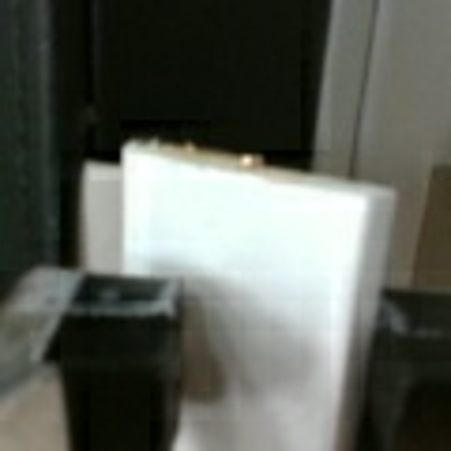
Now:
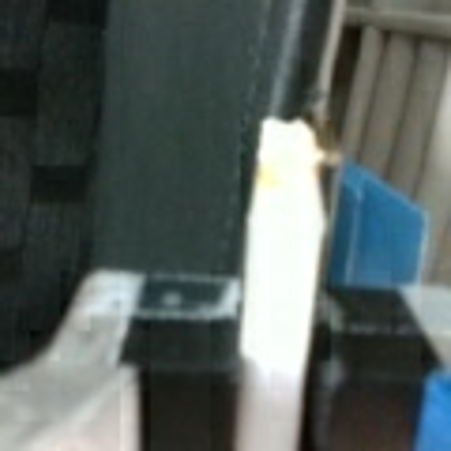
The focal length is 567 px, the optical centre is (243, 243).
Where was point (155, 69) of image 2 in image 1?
out of view
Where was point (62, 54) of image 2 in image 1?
out of view
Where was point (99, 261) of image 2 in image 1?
out of view
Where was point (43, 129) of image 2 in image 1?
out of view
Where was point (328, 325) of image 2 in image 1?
on the gripper
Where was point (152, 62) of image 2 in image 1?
out of view
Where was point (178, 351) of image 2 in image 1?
on the gripper
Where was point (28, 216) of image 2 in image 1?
out of view
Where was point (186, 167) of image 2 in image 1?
out of view
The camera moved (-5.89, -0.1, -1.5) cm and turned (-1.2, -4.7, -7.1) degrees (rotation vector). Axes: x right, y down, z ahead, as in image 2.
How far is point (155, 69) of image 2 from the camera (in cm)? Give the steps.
Same point in image 1: out of view, so can't triangulate
Estimated depth ≈ 21.4 cm
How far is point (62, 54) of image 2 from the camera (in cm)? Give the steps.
Same point in image 1: out of view, so can't triangulate
Estimated depth ≈ 35.1 cm
